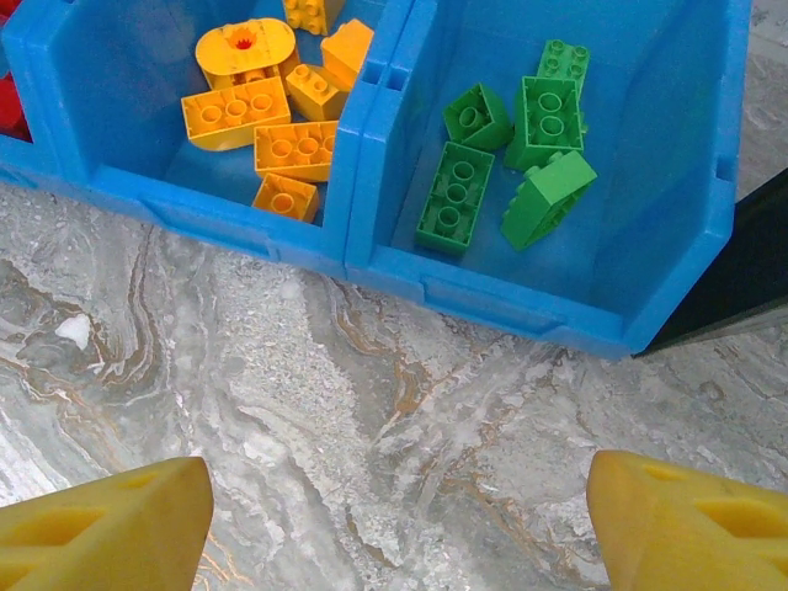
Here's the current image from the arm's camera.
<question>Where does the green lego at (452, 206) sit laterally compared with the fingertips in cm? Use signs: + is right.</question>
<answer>3.4</answer>
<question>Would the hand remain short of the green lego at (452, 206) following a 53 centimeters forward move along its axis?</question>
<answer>No.</answer>
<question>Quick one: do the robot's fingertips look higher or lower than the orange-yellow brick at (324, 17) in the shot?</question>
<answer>Lower.</answer>
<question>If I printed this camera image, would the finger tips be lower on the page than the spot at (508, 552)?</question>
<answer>No.</answer>
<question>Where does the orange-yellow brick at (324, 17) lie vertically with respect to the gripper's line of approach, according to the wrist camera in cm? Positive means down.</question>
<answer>-10.6</answer>
